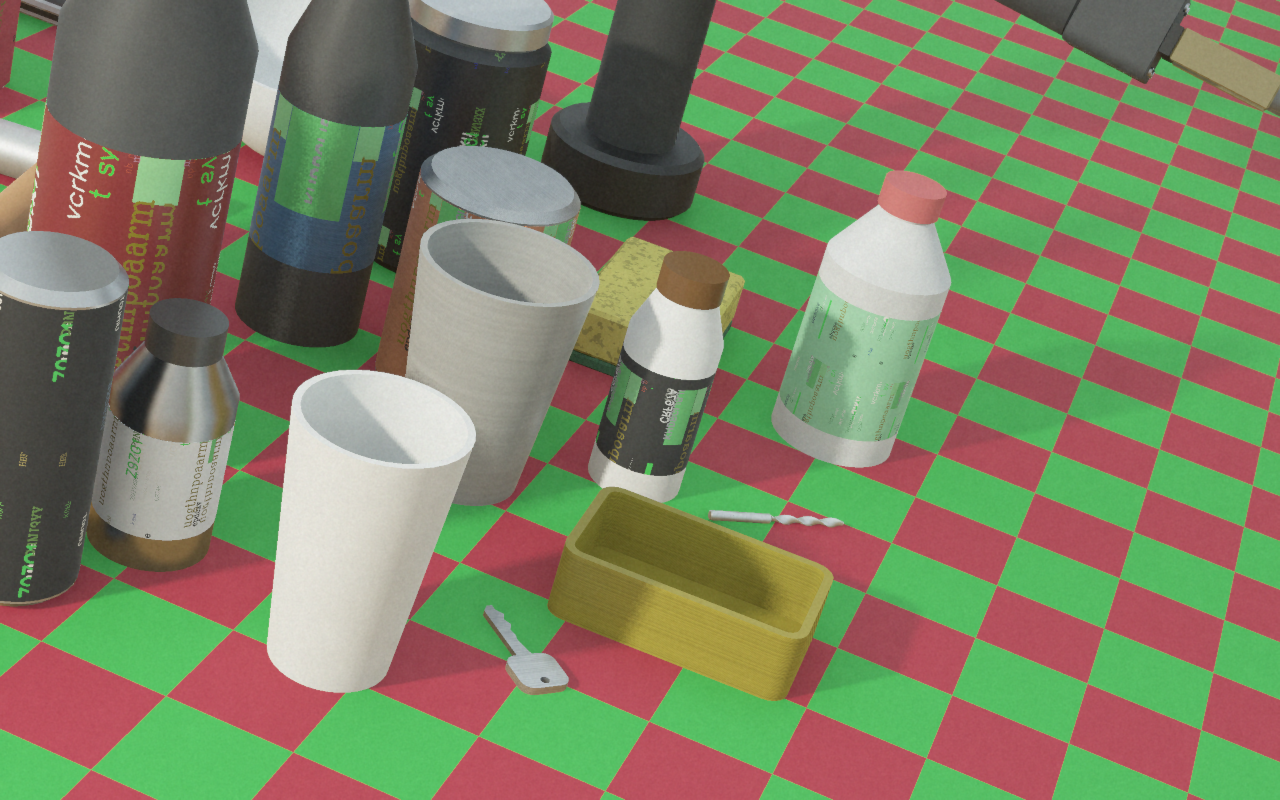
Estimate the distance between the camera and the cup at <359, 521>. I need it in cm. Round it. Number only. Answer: 82
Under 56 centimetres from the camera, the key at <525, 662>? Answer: No.
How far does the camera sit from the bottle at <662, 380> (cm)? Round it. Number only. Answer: 102
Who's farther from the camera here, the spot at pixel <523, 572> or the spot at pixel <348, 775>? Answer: spot at pixel <523, 572>
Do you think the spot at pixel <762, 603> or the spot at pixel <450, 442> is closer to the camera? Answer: spot at pixel <450, 442>
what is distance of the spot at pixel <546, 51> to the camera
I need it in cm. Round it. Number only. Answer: 116
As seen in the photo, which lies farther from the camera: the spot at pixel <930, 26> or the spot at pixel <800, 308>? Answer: spot at pixel <930, 26>
